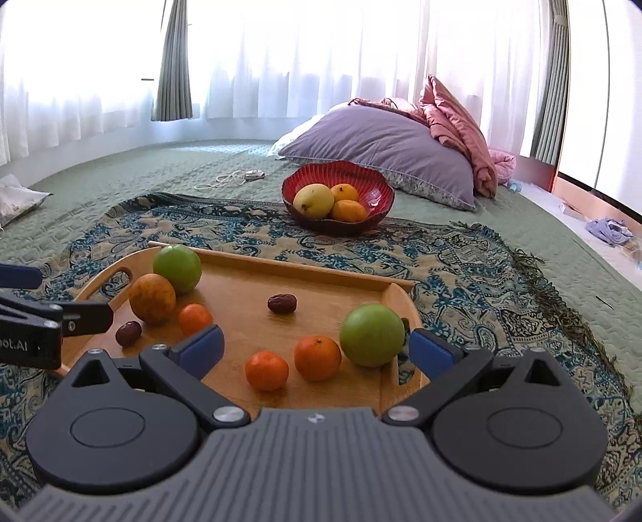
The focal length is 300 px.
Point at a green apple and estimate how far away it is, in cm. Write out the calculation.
Pixel: (371, 335)
Opposite edges: (349, 359), (394, 311)
Apparent size = √((394 - 349)² + (359 - 311)²) = 66 px
Physical size ≈ 5.8 cm
Depth = focal length · physical size / apparent size = 300 · 5.8 / 66 = 26.4 cm
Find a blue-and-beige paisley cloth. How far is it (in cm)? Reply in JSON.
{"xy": [462, 273], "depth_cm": 44.1}
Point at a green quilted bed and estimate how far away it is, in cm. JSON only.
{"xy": [120, 173], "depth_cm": 92.5}
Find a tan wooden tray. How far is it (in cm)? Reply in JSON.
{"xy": [337, 287], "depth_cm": 37.7}
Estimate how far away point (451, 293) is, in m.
0.374
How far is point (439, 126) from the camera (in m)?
0.891
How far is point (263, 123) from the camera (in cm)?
160.5
